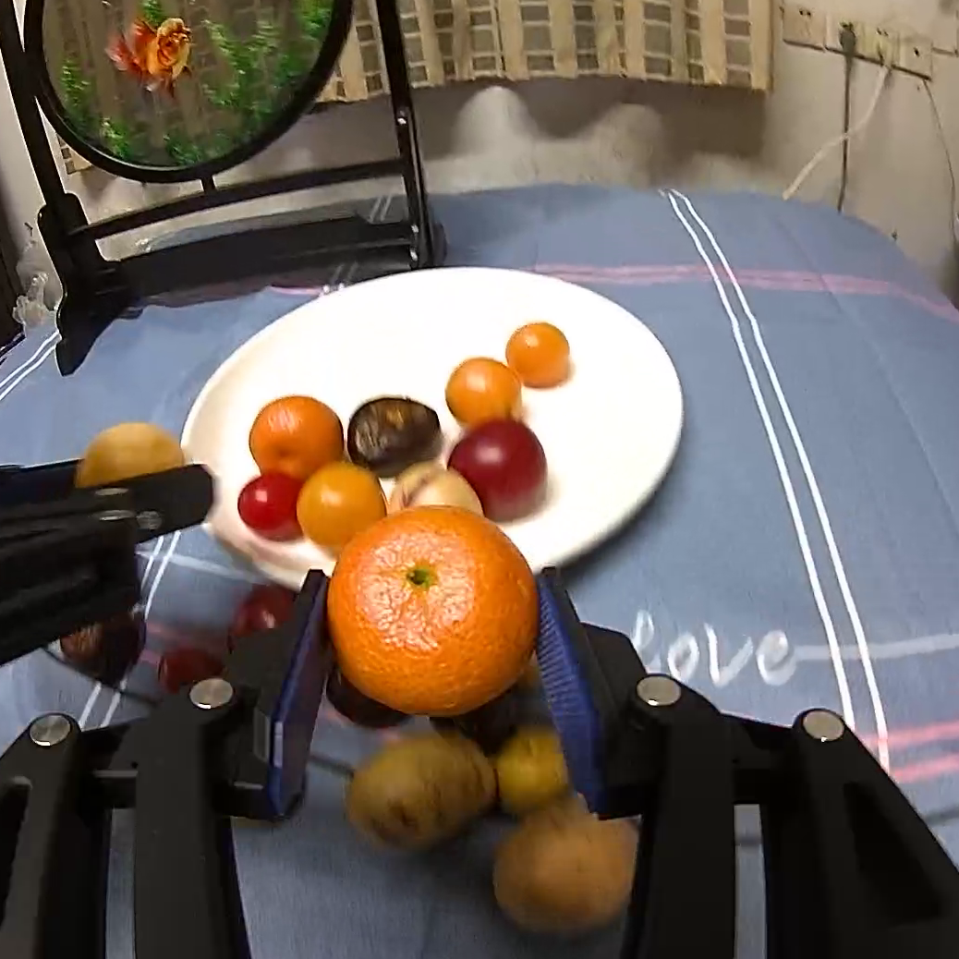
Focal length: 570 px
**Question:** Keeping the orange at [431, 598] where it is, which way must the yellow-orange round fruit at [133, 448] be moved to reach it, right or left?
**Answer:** right

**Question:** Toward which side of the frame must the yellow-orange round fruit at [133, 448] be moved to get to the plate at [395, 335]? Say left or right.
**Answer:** right

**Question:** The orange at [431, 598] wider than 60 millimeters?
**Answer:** no

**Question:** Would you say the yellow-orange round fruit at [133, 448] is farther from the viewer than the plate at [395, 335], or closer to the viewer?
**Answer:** closer

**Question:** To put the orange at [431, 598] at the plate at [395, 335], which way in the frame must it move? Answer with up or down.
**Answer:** up

